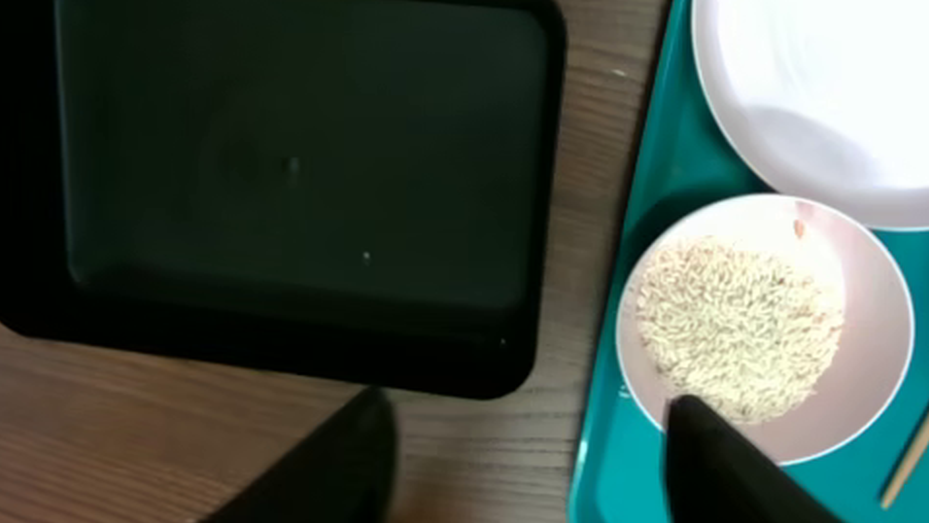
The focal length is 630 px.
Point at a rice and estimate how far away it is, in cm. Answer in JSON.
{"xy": [735, 306], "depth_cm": 29.3}
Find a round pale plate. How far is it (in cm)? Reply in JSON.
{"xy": [922, 22], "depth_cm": 27.3}
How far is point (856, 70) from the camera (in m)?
0.279
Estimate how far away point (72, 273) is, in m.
0.337
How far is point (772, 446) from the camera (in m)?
0.278
